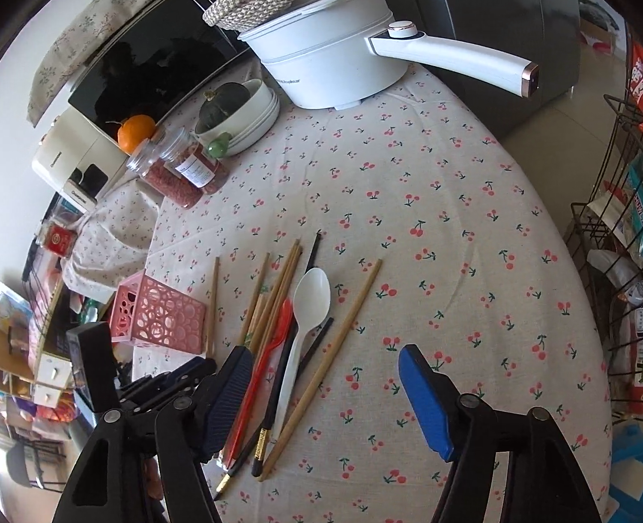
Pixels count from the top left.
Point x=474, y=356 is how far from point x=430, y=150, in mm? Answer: Roughly 220mm in a straight line.
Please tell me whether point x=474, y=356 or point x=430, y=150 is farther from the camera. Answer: Point x=430, y=150 is the more distant one.
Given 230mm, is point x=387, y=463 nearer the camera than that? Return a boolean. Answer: true
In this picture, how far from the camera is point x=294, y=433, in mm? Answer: Roughly 194mm.
